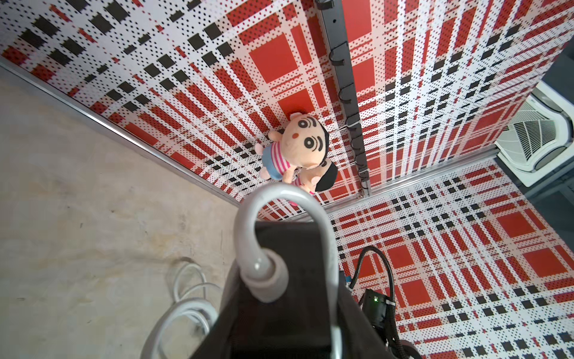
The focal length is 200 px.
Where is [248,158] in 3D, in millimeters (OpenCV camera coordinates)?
(-126, -55, 618)

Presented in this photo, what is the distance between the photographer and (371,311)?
1.518 ft

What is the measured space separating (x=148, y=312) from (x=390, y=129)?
68.7 cm

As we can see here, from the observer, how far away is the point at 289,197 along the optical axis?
85mm

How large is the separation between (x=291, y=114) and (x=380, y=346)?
1.555 ft

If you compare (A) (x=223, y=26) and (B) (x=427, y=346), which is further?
(B) (x=427, y=346)

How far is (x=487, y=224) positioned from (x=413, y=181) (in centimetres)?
26.7

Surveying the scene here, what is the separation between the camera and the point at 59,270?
0.27 metres

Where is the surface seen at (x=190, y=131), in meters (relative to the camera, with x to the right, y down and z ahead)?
(-0.246, -0.106, 0.497)

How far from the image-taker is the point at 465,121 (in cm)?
61.9

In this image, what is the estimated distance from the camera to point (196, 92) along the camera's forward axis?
0.41 m

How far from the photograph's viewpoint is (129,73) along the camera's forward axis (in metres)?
0.36

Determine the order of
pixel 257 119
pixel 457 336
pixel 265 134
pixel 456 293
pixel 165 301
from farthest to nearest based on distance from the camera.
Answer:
1. pixel 456 293
2. pixel 457 336
3. pixel 265 134
4. pixel 257 119
5. pixel 165 301

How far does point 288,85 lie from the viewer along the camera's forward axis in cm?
42.8

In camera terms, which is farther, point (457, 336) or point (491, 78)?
point (457, 336)

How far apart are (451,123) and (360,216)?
0.46m

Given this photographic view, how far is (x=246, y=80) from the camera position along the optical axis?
408mm
